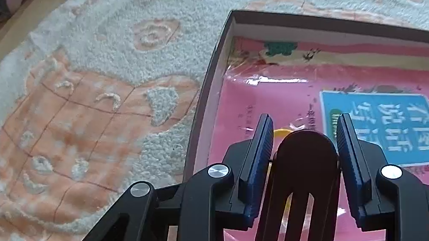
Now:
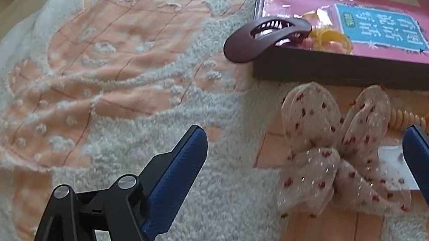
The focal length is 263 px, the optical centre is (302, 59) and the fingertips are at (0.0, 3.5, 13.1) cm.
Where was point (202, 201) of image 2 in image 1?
out of view
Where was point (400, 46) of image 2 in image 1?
[408, 162]
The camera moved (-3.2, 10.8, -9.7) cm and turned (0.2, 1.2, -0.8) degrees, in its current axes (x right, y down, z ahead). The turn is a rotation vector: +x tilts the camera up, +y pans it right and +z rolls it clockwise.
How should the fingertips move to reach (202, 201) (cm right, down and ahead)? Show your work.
Same point in image 1: out of view, so can't triangulate
Estimated depth ≈ 13.7 cm
Right of the camera ≈ -6.2 cm
Down from the camera ≈ 8.8 cm
From the fingertips = (right, down, depth) − fingertips = (-6.2, 8.8, 13.7) − (0.0, 3.5, 13.1) = (-6.2, 5.3, 0.6) cm
Would closing now pinch that exact spot? no
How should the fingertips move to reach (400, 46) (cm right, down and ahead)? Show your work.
Same point in image 1: (408, 162)
Lens distortion: too large to triangulate
Estimated depth ≈ 30.2 cm
Right of the camera ≈ 11.8 cm
Down from the camera ≈ -1.6 cm
From the fingertips = (right, down, depth) − fingertips = (11.8, -1.6, 30.2) − (0.0, 3.5, 13.1) = (11.8, -5.1, 17.1) cm
Would closing now pinch that exact spot? no
